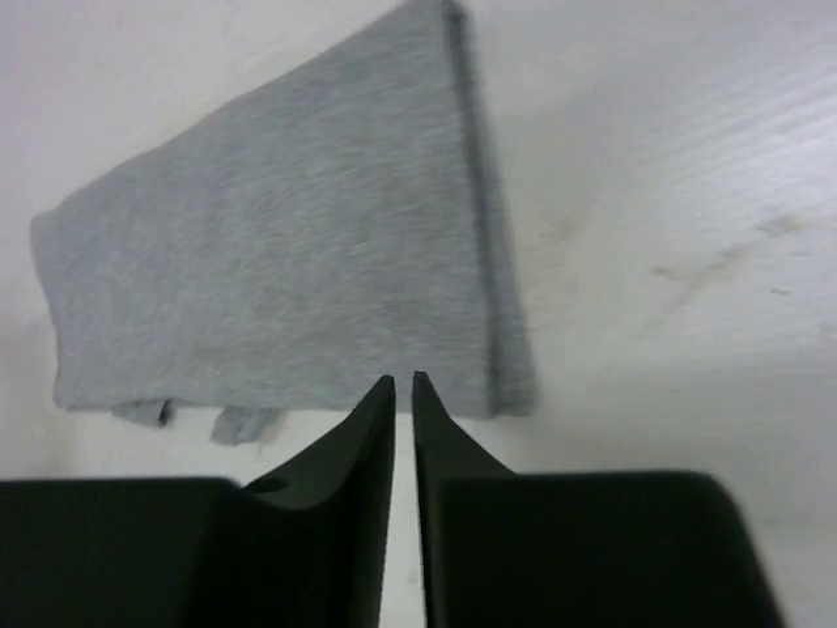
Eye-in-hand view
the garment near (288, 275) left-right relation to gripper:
left
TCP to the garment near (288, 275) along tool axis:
12.0 centimetres
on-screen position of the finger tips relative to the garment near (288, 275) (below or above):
below
